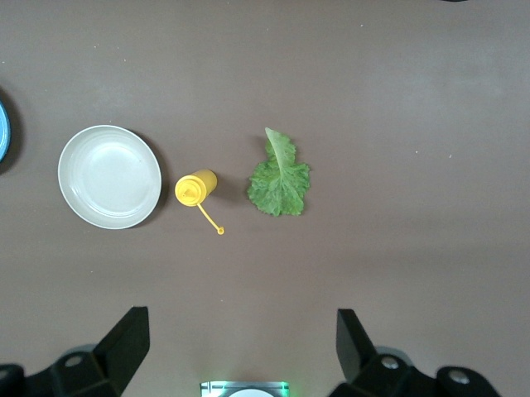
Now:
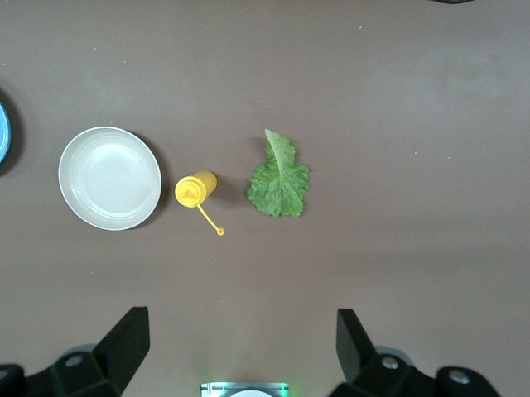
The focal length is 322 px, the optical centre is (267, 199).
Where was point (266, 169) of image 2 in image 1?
[266, 168]
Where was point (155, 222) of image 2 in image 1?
[155, 220]
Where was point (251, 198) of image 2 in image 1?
[251, 197]
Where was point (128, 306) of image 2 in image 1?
[128, 306]
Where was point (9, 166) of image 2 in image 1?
[8, 165]
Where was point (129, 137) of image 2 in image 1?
[129, 136]
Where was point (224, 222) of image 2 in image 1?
[224, 221]
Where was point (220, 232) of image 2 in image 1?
[220, 231]
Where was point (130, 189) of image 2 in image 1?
[130, 188]
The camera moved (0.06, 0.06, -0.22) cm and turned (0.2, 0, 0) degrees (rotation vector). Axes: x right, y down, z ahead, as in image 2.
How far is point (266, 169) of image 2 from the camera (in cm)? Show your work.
In image 1: (266, 168)
Lens distortion: small
Corrected for the turn = (266, 168) rotated by (-0.2, 0, 0) degrees = (266, 169)
Shift in x = 266 - 266 = 0 px, too small to triangulate
Depth by eye ≈ 61.2 cm
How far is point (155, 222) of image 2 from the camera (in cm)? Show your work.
In image 1: (155, 220)
Lens distortion: small
Corrected for the turn = (155, 220) rotated by (-0.2, 0, 0) degrees = (155, 221)
Shift in y = 221 - 222 = -1 px, too small to triangulate
Depth by eye ≈ 64.5 cm
